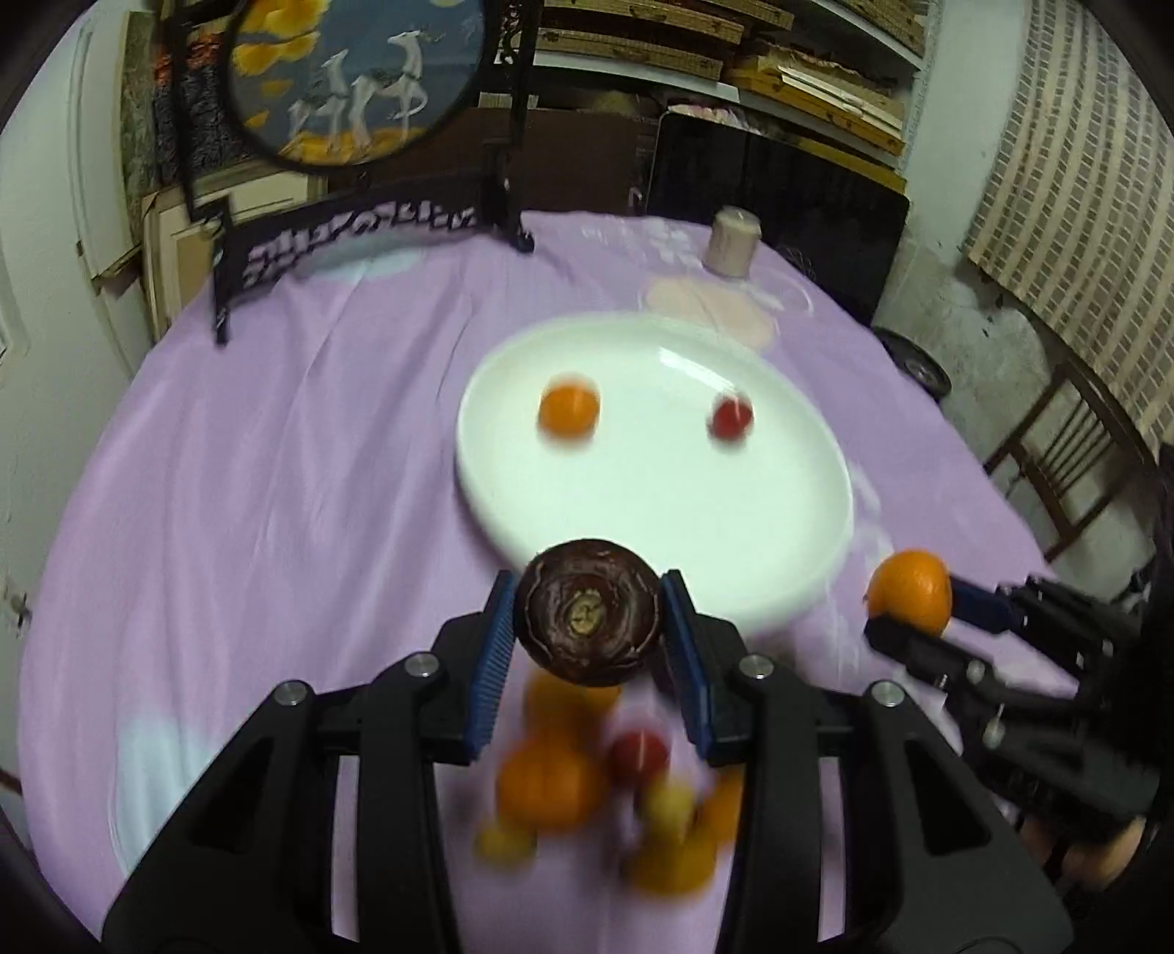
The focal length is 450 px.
Of the small orange fruit at (567, 409) and the small beige cup, the lower depth value goes to the small orange fruit.
A string stretched from the dark purple round fruit at (585, 621) to the white plate at (661, 514) would measure 6.3 in.
The small orange fruit at (567, 409) has a width of 1.4 in.
The actual distance between the small beige cup at (732, 243) and the round purple tablecloth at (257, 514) is close to 22.8 in.
The direct distance between the small orange fruit at (567, 409) and the small red fruit at (731, 419) works out to 4.4 in.
